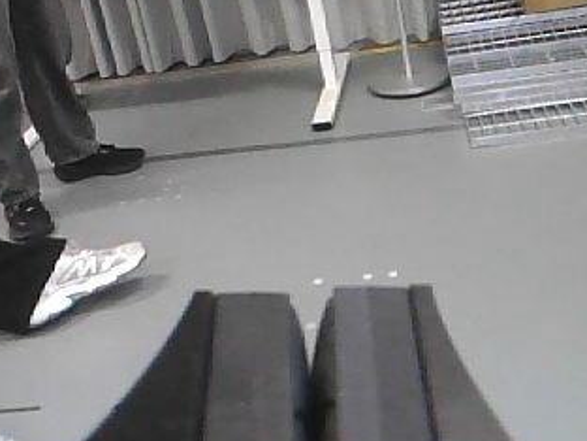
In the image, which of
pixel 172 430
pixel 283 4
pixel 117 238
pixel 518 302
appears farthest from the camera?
pixel 283 4

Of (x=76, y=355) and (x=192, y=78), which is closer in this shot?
(x=76, y=355)

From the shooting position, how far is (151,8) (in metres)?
3.36

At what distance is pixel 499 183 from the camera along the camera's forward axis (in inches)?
87.33

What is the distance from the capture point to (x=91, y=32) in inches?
135.71

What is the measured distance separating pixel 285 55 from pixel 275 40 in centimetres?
6.8

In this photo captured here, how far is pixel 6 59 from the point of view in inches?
92.21

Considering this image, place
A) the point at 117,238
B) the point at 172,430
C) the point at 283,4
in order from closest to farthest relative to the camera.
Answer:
the point at 172,430 < the point at 117,238 < the point at 283,4

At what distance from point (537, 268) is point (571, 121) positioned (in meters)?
0.71

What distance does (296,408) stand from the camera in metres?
0.10

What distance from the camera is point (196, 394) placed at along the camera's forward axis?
99 millimetres

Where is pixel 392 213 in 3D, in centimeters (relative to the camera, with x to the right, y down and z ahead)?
(23.3, -1.6, 219.1)

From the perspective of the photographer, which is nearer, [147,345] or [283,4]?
[147,345]

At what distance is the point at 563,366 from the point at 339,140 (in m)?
1.19

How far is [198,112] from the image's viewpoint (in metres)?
3.07

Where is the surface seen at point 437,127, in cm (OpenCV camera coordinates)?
(40.5, -26.2, 258.8)

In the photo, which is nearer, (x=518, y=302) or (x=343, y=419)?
(x=343, y=419)

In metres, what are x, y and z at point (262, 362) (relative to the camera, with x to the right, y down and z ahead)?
(-0.003, 0.015, 0.104)

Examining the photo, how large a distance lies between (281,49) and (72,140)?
1073 millimetres

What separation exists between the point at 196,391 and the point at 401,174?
2.30 meters

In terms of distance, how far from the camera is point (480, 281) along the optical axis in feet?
6.12

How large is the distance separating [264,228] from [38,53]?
0.80 m

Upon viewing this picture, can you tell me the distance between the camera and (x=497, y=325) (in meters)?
1.73
